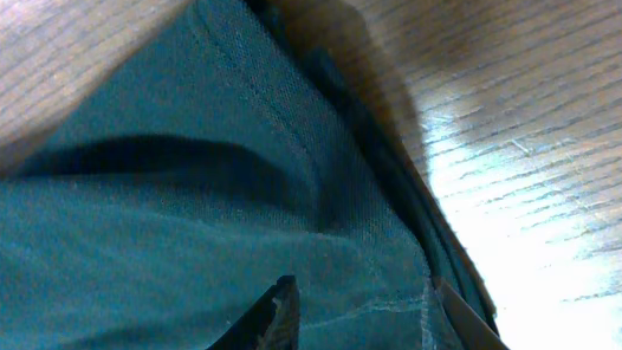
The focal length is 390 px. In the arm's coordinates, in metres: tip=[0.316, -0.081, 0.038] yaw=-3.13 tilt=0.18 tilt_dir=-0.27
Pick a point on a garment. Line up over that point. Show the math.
Garment: pixel (203, 188)
Spot straight below the gripper: (383, 221)
Gap right in the picture ≈ -0.068 m
Gap up in the picture ≈ 0.006 m
Picture right, in the arm's axes = (cos(yaw), sin(yaw)) = (cos(-3.13), sin(-3.13)) = (-1.000, -0.012)
Picture up, in the arm's axes = (-sin(yaw), cos(yaw)) = (0.012, -1.000)
Move = gap right × picture right + gap up × picture up = -0.068 × (-1.000, -0.012) + 0.006 × (0.012, -1.000) = (0.068, -0.005) m
Target = tip + move = (0.316, -0.081) + (0.068, -0.005) = (0.384, -0.086) m
Length of the move = √(0.068² + (-0.005)²) = 0.068 m
Already lined up (within 0.02 m)? 0.068 ≥ 0.02, so no
